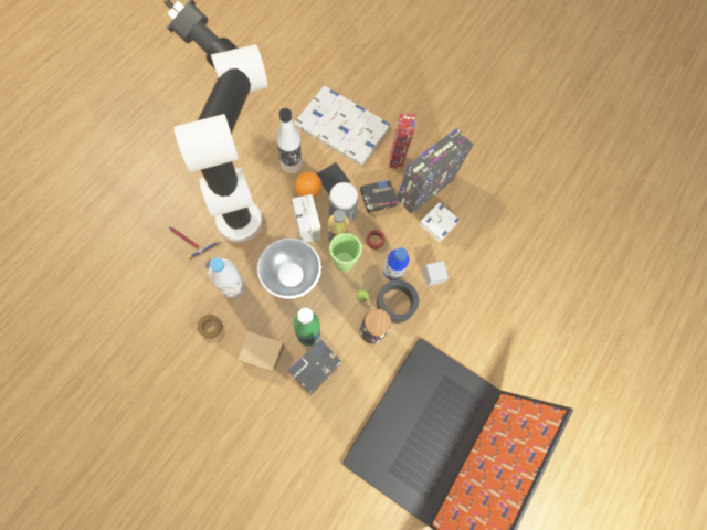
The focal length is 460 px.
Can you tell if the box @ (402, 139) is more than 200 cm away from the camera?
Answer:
no
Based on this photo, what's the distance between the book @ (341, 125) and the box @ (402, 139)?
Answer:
23.5 cm
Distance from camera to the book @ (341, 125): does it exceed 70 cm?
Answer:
yes
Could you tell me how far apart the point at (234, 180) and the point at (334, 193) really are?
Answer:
26.0 cm
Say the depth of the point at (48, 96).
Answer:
132.1 cm
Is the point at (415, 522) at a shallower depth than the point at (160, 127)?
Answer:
yes
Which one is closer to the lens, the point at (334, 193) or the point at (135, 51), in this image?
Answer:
the point at (334, 193)
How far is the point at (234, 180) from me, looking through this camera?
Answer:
101.0 cm
